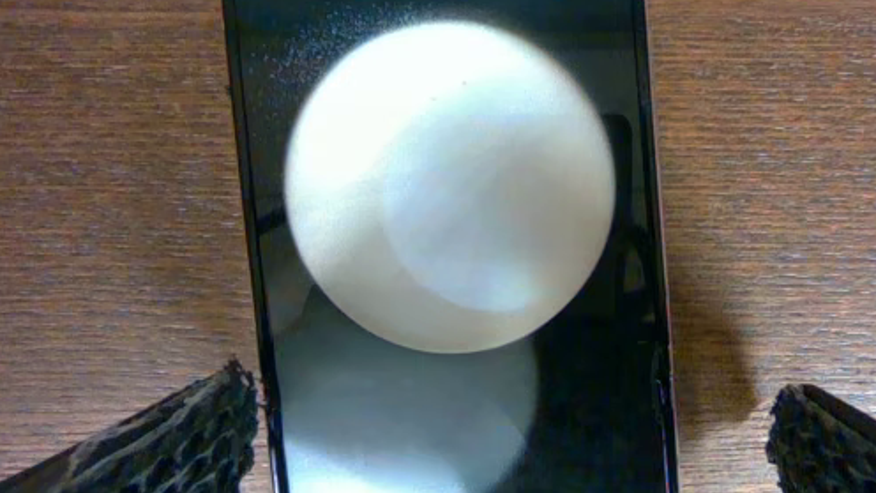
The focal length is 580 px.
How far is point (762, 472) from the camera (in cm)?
10.8
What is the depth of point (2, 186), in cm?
11.3
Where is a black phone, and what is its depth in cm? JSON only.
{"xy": [578, 393], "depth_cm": 10.5}
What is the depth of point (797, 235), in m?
0.109
